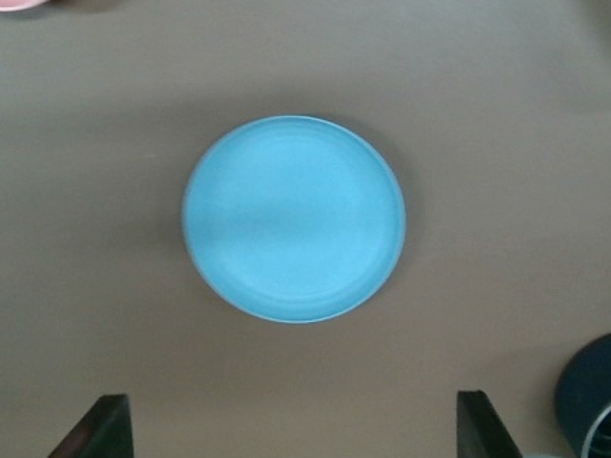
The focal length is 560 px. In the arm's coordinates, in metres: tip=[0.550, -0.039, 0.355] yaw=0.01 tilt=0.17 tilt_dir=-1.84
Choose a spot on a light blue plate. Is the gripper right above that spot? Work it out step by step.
Light blue plate: at (294, 219)
Spot straight below the gripper: (333, 158)
Gap right in the image ≈ -0.038 m
Gap up in the image ≈ -0.058 m
Image right, in the arm's axes = (cos(yaw), sin(yaw)) = (cos(0.01), sin(0.01)) = (1.000, 0.010)
Image up, in the arm's axes = (-sin(yaw), cos(yaw)) = (-0.010, 1.000)
Move = gap right · image right + gap up · image up = -0.038 · (1.000, 0.010) + (-0.058) · (-0.010, 1.000) = (-0.037, -0.058) m
Goal = tip + move = (0.550, -0.039) + (-0.037, -0.058) = (0.513, -0.097) m
Distance to move = √((-0.037)² + (-0.058)²) = 0.069 m
Lined up (within 0.02 m)? 0.069 ≥ 0.02, so no
